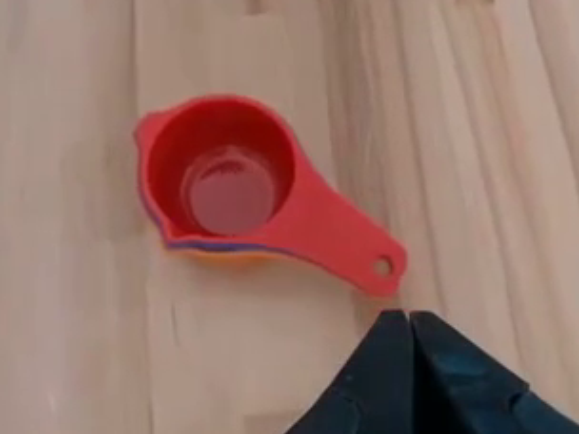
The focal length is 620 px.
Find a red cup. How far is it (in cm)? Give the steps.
Pixel: (240, 198)
Opposite edges: (258, 254), (287, 126)
Apparent size = √((287 - 258)² + (254 - 126)²) = 131 px
Actual size ≈ 6.7 cm
Depth = focal length × actual size / apparent size = 620 × 6.7 / 131 = 31.7 cm
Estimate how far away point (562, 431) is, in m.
0.07
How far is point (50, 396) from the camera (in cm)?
31.8
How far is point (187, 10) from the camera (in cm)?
38.8
